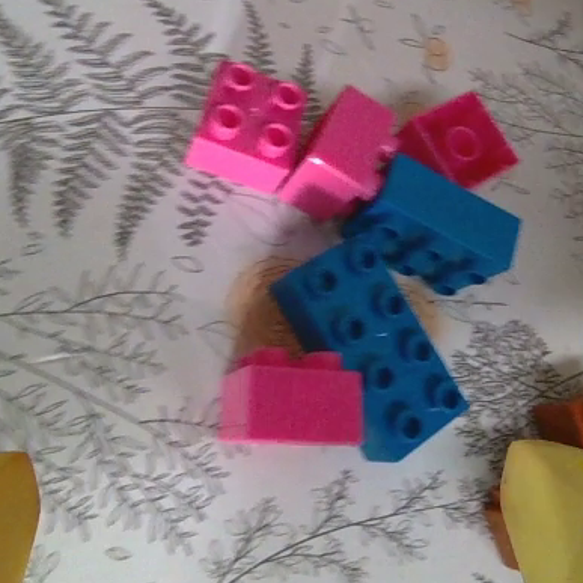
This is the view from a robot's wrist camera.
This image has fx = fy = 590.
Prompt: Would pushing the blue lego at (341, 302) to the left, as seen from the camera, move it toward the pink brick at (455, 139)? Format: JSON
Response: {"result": "no"}

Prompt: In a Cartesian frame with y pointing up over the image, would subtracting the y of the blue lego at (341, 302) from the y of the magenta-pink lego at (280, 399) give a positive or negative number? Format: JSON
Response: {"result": "negative"}

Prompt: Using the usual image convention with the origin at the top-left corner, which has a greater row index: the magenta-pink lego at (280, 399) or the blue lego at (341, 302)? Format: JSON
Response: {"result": "the magenta-pink lego"}

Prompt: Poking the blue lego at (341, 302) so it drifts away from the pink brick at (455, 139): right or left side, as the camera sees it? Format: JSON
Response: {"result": "right"}

